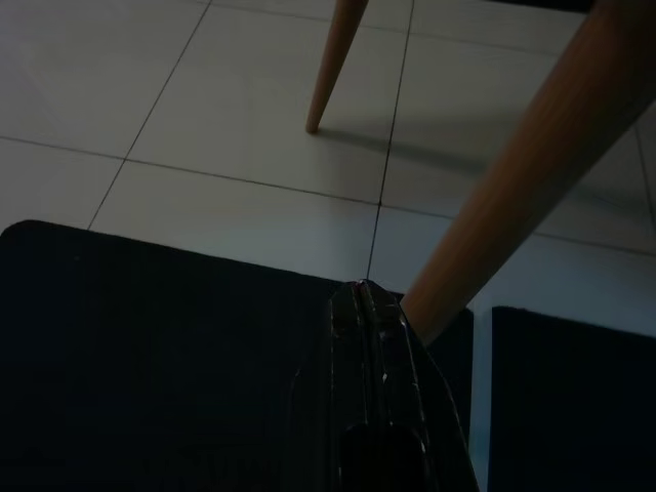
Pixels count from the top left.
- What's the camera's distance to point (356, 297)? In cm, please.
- Around 9.3 cm.
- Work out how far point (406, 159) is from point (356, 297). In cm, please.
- Around 87.9 cm.
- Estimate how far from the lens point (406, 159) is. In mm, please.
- Around 932 mm.
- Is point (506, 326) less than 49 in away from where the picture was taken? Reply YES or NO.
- YES.
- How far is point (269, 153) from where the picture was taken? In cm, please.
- Around 93.9 cm.
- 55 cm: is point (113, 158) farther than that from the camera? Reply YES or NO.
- YES.
